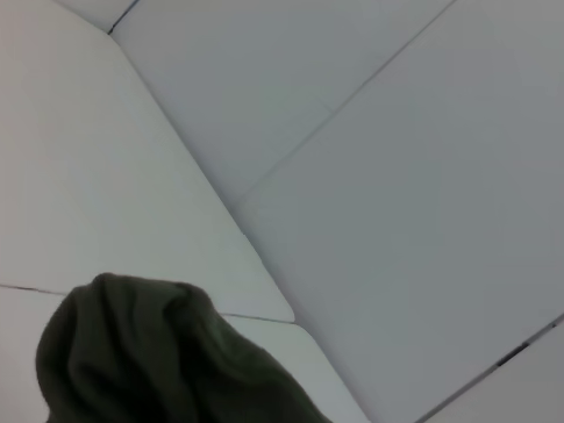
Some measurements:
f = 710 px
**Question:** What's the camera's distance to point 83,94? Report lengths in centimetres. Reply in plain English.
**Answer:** The estimated depth of point 83,94 from the camera is 87.7cm.

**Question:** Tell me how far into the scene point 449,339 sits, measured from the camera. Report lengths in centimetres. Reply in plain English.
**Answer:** Looking through the camera, point 449,339 is about 82.0cm away.

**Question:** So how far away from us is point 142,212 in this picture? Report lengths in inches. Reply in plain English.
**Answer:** In camera coordinates, point 142,212 has a depth of 30.0in.

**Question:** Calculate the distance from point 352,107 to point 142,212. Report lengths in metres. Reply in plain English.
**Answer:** Taking depth into account, point 352,107 and point 142,212 are 0.320m apart.

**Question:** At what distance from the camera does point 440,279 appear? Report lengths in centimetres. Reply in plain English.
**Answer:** In camera coordinates, point 440,279 has a depth of 83.5cm.

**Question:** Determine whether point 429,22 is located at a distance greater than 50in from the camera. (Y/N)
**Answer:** N

